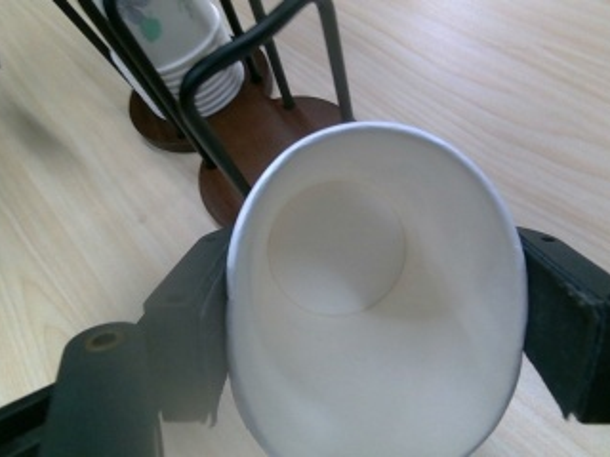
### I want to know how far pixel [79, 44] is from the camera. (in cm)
roughly 38.2 centimetres

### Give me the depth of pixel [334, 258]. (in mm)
roughly 147 millimetres

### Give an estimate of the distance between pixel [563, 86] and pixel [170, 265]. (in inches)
roughly 10.5 inches

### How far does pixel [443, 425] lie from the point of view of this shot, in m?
roughly 0.086 metres

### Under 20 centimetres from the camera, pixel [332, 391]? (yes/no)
yes

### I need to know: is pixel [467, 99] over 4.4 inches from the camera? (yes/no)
yes

